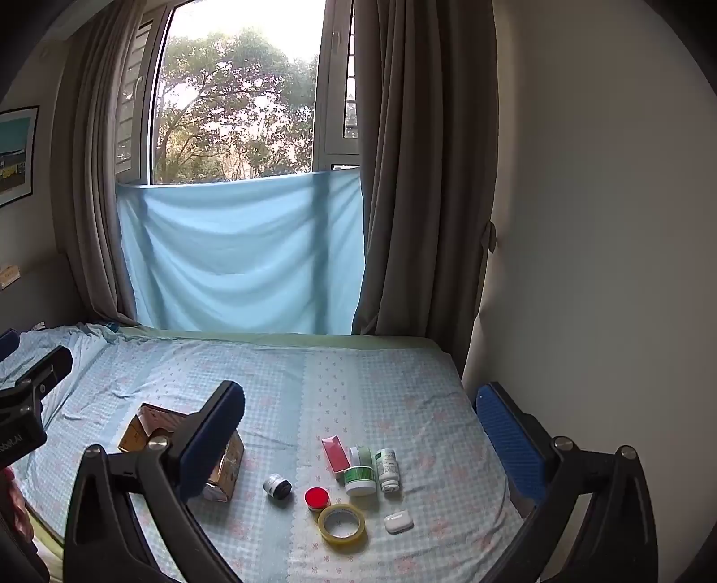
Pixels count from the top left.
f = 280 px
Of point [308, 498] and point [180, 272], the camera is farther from point [180, 272].
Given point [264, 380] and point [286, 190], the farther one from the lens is point [286, 190].
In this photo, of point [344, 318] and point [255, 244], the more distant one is point [344, 318].
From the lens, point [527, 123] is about 53.1 cm away.
